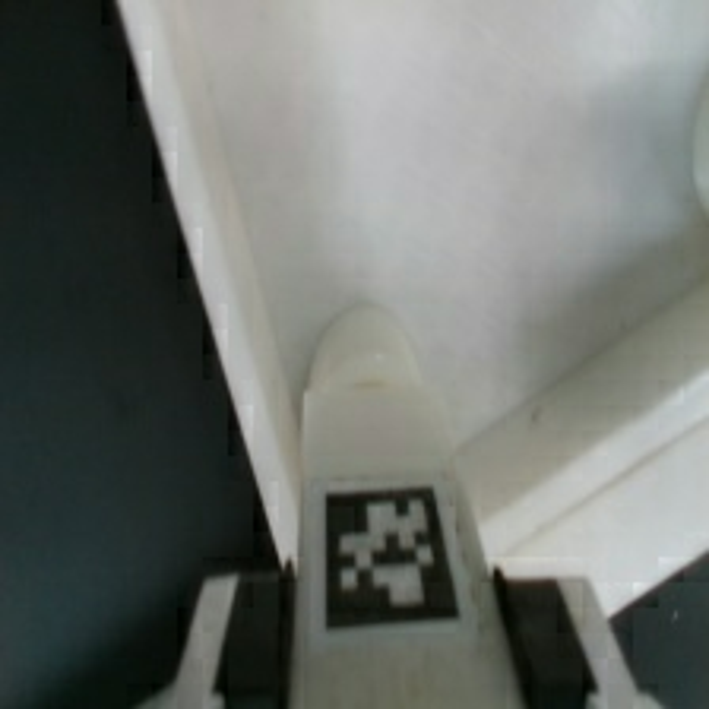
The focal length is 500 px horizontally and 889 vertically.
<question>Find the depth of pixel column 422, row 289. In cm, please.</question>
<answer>14.1 cm</answer>
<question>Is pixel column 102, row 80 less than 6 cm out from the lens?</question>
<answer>no</answer>
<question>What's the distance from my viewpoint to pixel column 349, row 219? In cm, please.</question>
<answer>13.7 cm</answer>
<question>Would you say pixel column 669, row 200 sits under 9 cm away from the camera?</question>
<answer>no</answer>
